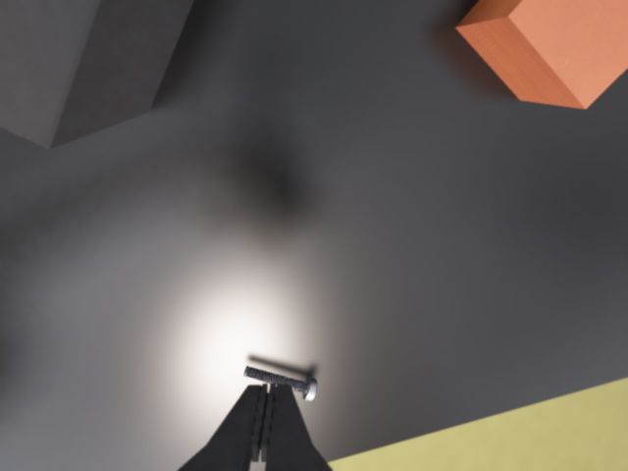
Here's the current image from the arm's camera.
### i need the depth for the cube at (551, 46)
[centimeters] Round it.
14 cm

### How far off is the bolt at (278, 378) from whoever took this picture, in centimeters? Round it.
22 cm

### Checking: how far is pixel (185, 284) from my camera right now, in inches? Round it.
8 in

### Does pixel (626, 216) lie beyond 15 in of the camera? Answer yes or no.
no

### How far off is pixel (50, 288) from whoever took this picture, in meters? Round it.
0.20 m

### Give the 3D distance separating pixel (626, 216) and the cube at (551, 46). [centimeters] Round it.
12 cm

